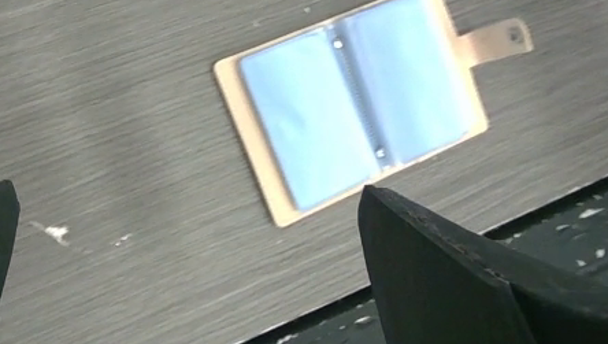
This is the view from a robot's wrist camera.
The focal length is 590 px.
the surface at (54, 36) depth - 30.6 centimetres
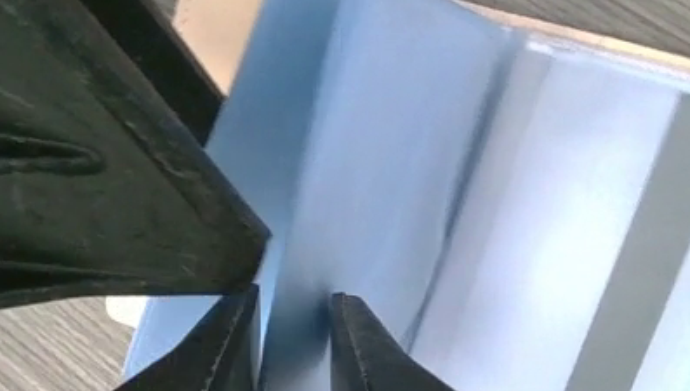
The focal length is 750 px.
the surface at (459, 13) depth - 15.6 centimetres
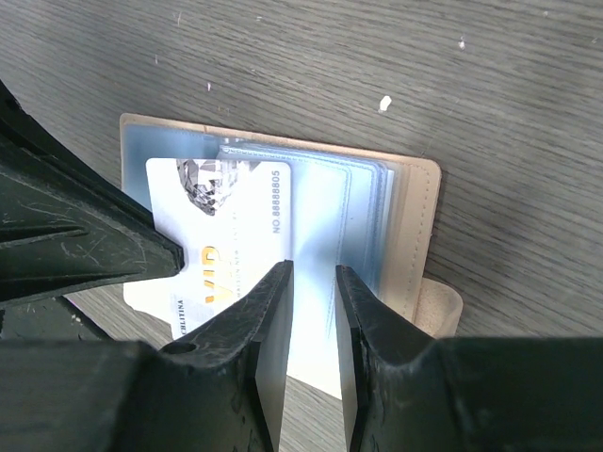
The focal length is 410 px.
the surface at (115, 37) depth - 20.2 centimetres
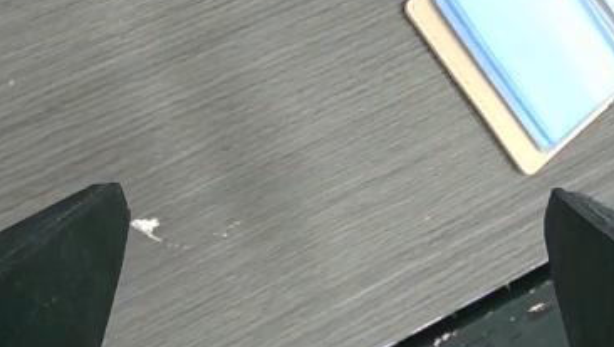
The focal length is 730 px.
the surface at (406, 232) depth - 34.5 centimetres
